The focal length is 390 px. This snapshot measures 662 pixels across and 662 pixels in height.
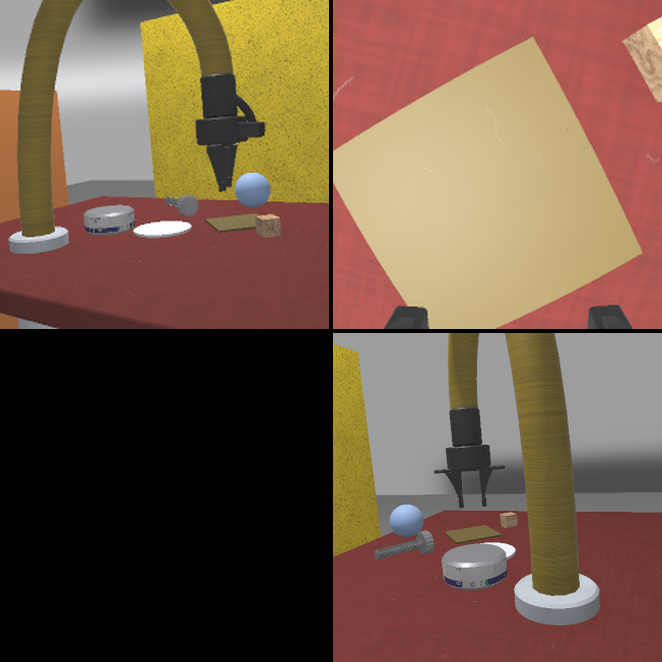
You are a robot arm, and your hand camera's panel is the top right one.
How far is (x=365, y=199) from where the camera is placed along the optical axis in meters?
0.138

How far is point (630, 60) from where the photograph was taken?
0.441 ft

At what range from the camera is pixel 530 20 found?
0.133 meters

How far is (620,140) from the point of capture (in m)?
0.138

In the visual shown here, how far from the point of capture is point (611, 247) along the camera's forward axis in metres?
0.139

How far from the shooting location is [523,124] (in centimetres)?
13.4

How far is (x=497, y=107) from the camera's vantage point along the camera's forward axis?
0.133 metres
